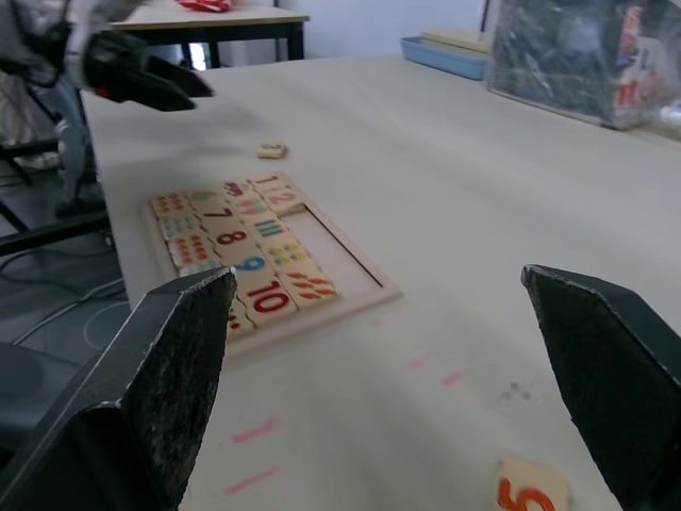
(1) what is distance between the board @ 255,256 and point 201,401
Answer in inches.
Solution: The distance is about 8.1 inches.
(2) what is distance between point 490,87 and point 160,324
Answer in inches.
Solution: The distance is about 27.1 inches.
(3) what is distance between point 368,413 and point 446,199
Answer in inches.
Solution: The distance is about 8.6 inches.
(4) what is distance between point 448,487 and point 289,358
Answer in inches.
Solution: The distance is about 3.7 inches.
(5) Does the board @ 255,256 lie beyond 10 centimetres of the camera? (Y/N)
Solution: Y
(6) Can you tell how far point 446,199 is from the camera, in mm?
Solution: About 356 millimetres.
